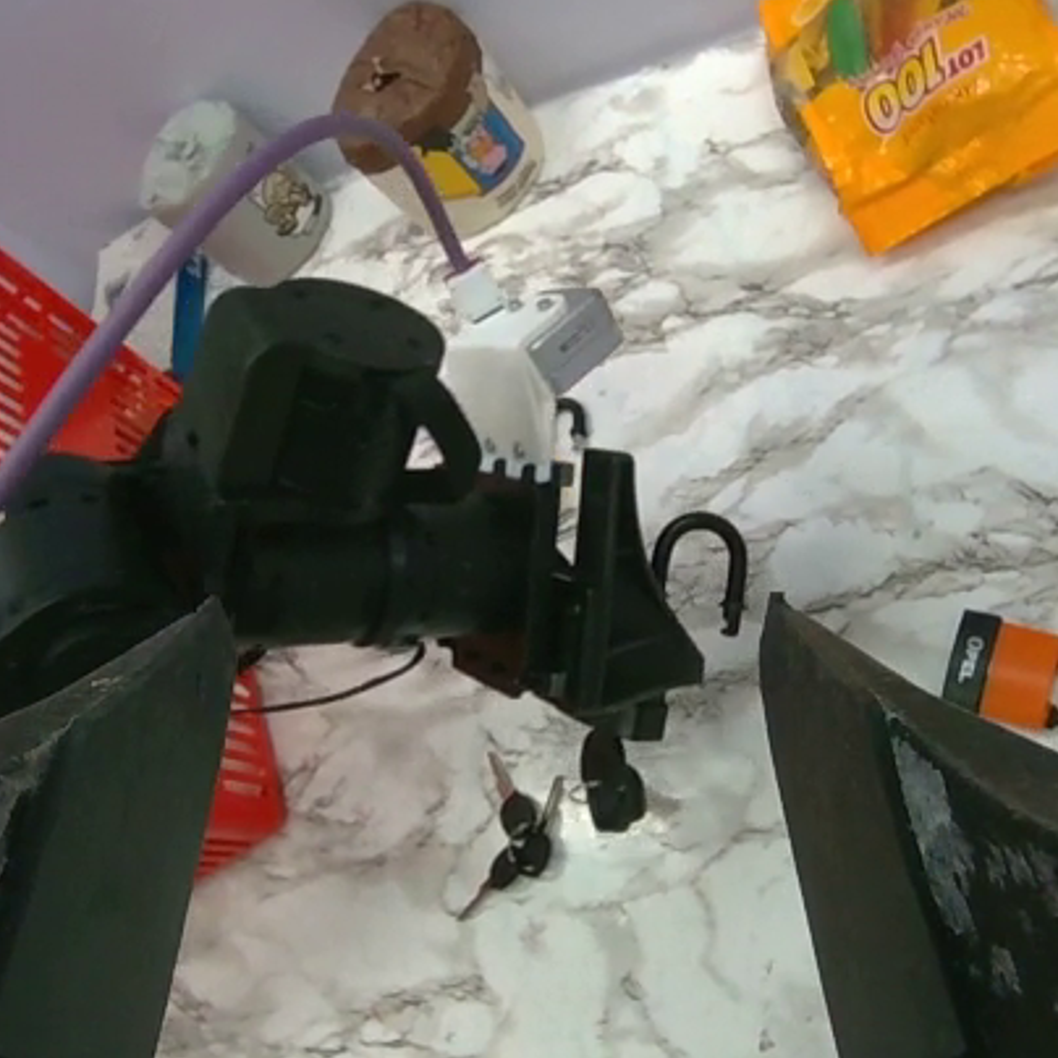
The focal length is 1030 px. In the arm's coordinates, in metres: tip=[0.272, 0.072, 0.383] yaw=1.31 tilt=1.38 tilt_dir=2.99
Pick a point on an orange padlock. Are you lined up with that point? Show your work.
Orange padlock: at (1004, 666)
Spot straight below the gripper: (976, 888)
Offset right in the picture ~ 0.033 m
Offset up in the picture ~ 0.085 m
Picture right, in the arm's axes = (cos(yaw), sin(yaw)) = (cos(1.31), sin(1.31)) = (0.258, 0.966)
Picture up, in the arm's axes = (-sin(yaw), cos(yaw)) = (-0.966, 0.258)
Move = offset right * picture right + offset up * picture up = 0.033 * (0.258, 0.966) + 0.085 * (-0.966, 0.258) = (-0.074, 0.054) m
New position = tip + move = (0.272, 0.072) + (-0.074, 0.054) = (0.198, 0.126) m
Length of the move = sqrt((-0.074)**2 + 0.054**2) = 0.092 m
Lined up (within 0.02 m)? 0.092 >= 0.02, so no
